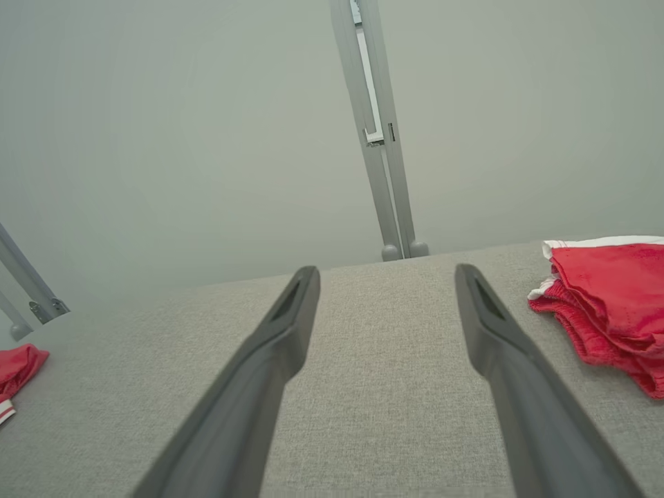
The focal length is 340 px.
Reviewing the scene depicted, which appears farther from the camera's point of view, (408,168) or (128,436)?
(408,168)

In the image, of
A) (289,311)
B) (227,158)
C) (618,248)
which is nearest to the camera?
(289,311)

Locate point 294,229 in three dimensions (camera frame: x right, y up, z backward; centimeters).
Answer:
(-8.5, 4.4, -80.8)

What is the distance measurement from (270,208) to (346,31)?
15.27 inches

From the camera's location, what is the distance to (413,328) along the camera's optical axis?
0.33 m

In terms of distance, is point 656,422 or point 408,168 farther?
point 408,168

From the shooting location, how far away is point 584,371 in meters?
0.24

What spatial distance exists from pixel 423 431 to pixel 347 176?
0.56 meters

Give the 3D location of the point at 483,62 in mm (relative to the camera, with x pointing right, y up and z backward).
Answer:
(267, 330, -569)

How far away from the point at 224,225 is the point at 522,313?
694 mm

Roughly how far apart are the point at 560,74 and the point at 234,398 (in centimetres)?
72.0

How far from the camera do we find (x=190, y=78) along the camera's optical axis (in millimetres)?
692

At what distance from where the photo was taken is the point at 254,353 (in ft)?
0.26

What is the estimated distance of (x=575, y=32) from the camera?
1.688 ft

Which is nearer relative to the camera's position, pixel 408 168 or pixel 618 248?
pixel 618 248

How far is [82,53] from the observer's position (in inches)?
27.95

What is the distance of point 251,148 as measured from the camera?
73.5 cm

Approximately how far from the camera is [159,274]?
3.120ft

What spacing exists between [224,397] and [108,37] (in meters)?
0.85

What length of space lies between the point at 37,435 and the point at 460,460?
1.317 feet

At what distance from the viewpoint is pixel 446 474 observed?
21.2cm

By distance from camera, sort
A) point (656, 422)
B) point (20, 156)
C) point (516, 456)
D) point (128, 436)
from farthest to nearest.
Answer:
point (20, 156) → point (128, 436) → point (656, 422) → point (516, 456)

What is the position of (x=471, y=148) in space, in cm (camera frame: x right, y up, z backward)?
(27.3, 19.7, -64.1)
